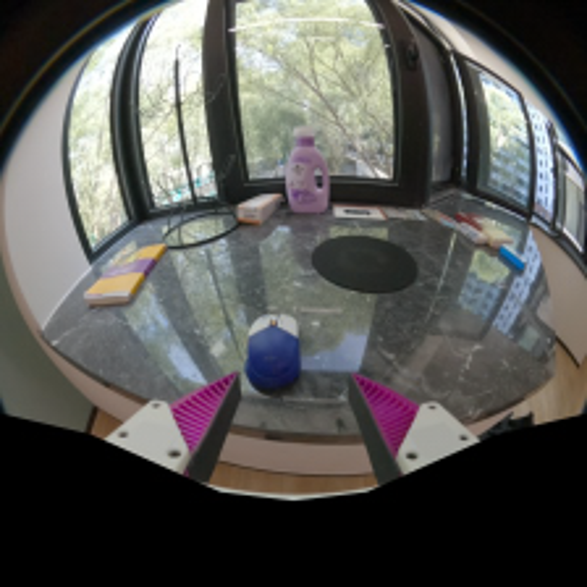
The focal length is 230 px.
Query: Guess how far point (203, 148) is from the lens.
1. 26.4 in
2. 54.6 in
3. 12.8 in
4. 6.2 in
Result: 1
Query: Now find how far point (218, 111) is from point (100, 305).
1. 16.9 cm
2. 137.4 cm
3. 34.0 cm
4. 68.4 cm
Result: 4
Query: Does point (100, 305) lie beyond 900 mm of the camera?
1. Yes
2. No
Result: 2
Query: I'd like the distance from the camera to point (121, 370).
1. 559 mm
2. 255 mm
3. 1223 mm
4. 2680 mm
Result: 2
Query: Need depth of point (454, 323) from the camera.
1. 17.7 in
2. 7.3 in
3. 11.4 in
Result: 3
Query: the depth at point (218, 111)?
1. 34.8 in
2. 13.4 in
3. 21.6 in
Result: 3
